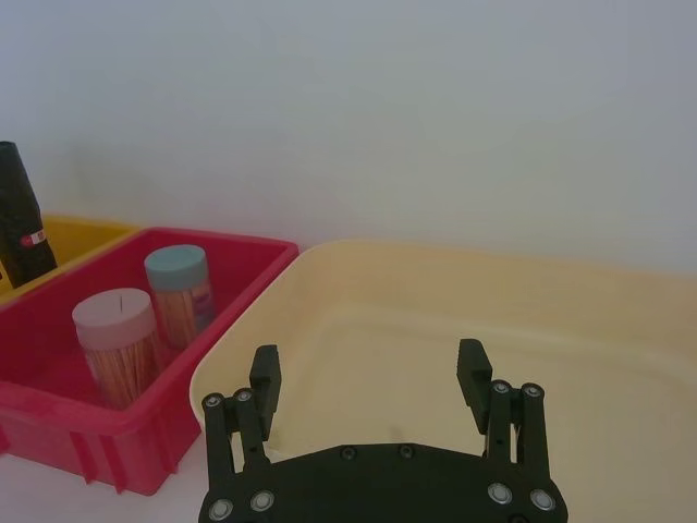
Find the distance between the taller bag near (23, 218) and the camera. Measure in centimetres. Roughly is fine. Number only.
40

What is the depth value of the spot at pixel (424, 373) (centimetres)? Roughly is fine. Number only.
33

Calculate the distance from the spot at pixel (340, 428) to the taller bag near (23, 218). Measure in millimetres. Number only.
356

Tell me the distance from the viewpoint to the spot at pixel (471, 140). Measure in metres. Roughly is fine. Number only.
0.35

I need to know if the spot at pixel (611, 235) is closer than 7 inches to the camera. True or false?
false

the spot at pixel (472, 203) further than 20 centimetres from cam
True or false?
true

